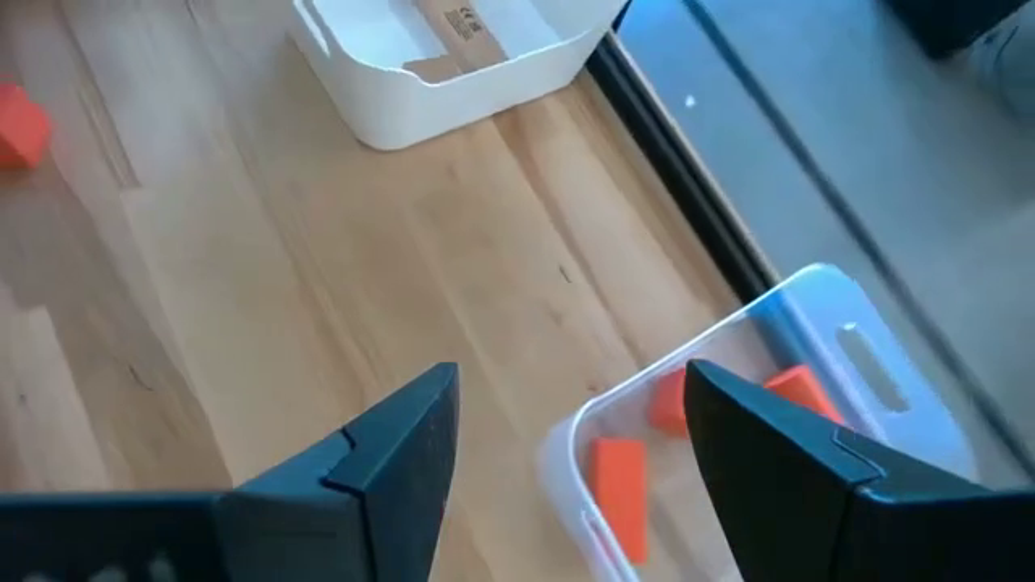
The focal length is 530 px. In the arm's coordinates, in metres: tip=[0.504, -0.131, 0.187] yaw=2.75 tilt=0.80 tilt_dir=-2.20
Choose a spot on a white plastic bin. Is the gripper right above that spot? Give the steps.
White plastic bin: pixel (361, 37)
Spot straight below the gripper: (458, 467)
Gap right in the picture ≈ -0.086 m
Gap up in the picture ≈ 0.282 m
Picture right, in the arm's axes = (cos(yaw), sin(yaw)) = (cos(2.75), sin(2.75)) = (-0.924, 0.382)
Picture up, in the arm's axes = (-sin(yaw), cos(yaw)) = (-0.382, -0.924)
Move = gap right · picture right + gap up · picture up = -0.086 · (-0.924, 0.382) + 0.282 · (-0.382, -0.924) = (-0.028, -0.293) m
Target = tip + move = (0.504, -0.131) + (-0.028, -0.293) = (0.476, -0.424) m
Length of the move = √((-0.028)² + (-0.293)²) = 0.294 m
Lined up (within 0.02 m)? 0.294 ≥ 0.02, so no
